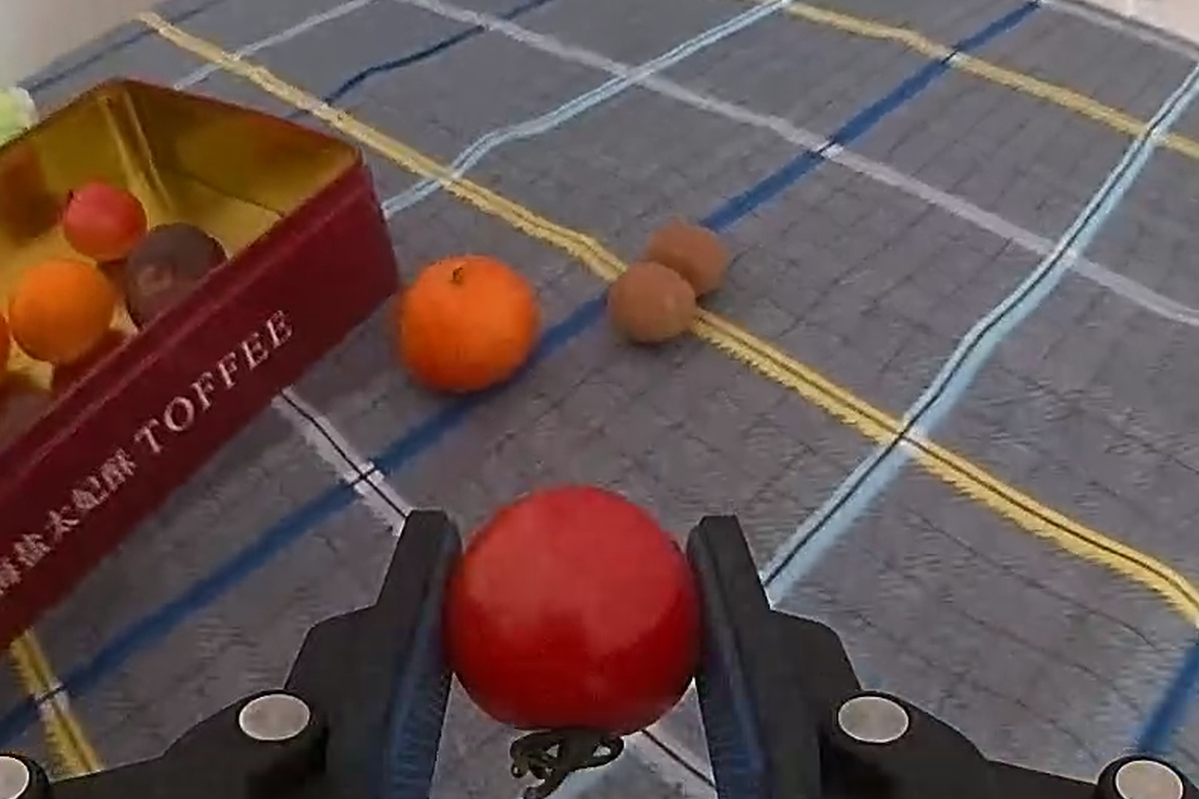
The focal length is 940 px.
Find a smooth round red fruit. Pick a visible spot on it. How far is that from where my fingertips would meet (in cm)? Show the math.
Where the fingertips would meet: at (574, 553), depth: about 12.9 cm
Smooth round red fruit: at (572, 608), depth: about 10.1 cm
Ahead = object depth - fingertip depth = 10.1 - 12.9 = -2.8 cm
Right of the fingertips: about 0.0 cm
Down from the fingertips: about -0.1 cm
Total distance = sqrt(ahead^2 + right^2 + down^2) = sqrt((-2.8)^2 + 0.0^2 + (-0.1)^2) = 2.8 cm
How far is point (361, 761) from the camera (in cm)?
7.5
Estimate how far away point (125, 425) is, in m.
0.24
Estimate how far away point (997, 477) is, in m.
0.23
